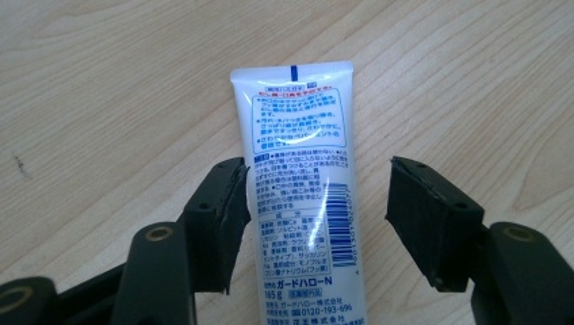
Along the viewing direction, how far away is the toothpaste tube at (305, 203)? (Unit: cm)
12.3 cm.
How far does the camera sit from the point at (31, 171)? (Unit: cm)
15.2 cm.
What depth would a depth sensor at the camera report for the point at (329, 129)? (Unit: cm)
13.5 cm.
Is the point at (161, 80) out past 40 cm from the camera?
No.
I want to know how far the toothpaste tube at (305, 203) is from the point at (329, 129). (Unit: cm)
3.6 cm.
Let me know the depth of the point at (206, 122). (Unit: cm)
15.4 cm.
